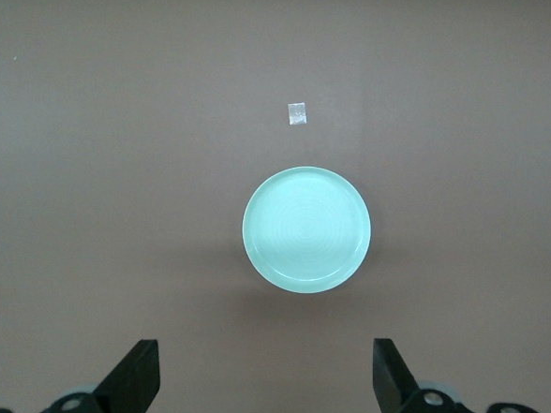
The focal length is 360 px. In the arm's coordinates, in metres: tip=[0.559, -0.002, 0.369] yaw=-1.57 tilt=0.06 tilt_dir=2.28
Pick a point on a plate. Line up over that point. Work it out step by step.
Plate: pixel (306, 219)
Spot straight below the gripper: (294, 219)
Gap right in the image ≈ 0.017 m
Gap up in the image ≈ 0.000 m
Image right, in the arm's axes = (cos(yaw), sin(yaw)) = (cos(-1.57), sin(-1.57)) = (0.001, -1.000)
Image up, in the arm's axes = (-sin(yaw), cos(yaw)) = (1.000, 0.001)
Move = gap right × image right + gap up × image up = 0.017 × (0.001, -1.000) + 0.000 × (1.000, 0.001) = (0.000, -0.017) m
Goal = tip + move = (0.559, -0.002) + (0.000, -0.017) = (0.559, -0.019) m
Distance to move = √(0.000² + (-0.017)²) = 0.017 m
Lined up before moving (within 0.02 m)? 0.017 < 0.02, so yes
